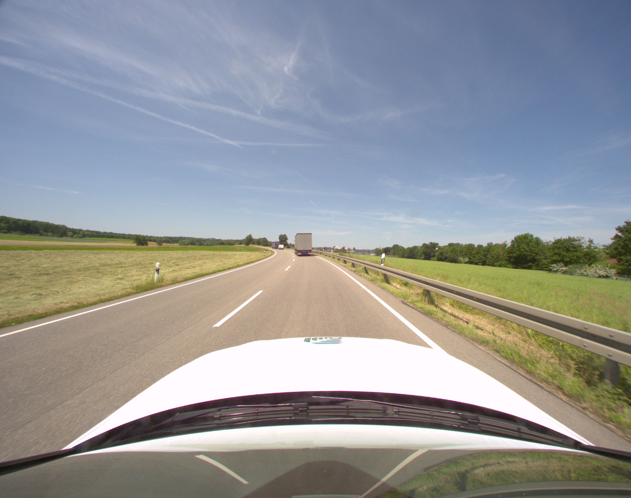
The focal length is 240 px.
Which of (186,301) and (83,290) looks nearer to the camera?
(186,301)

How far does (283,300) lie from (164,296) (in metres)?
4.36

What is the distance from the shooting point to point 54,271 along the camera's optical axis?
19.1 metres

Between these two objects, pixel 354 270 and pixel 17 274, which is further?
pixel 17 274

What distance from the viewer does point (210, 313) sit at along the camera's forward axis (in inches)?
230

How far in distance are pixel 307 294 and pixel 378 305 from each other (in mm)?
2526

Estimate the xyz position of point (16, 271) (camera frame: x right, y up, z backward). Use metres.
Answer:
(-25.30, -1.95, -19.71)

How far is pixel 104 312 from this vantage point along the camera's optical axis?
605cm

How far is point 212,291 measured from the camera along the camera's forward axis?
8693mm

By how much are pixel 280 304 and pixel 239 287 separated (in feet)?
12.6

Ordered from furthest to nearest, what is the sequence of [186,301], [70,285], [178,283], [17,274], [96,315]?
[17,274] → [70,285] → [178,283] → [186,301] → [96,315]

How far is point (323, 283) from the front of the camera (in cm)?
1001

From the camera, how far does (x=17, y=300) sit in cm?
1059

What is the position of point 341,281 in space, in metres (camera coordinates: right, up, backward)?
(0.98, -1.51, -10.69)

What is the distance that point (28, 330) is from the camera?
4751 mm

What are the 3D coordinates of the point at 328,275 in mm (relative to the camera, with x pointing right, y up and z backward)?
(471, -1524, -13175)

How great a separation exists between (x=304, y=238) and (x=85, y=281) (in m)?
27.4

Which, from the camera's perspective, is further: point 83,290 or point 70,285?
point 70,285

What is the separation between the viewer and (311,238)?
132ft

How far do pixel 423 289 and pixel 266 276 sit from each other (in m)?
8.92

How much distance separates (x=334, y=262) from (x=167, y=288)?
1568 cm

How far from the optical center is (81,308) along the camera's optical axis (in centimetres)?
658

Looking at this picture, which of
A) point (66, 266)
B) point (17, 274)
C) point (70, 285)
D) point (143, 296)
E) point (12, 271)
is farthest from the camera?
point (66, 266)
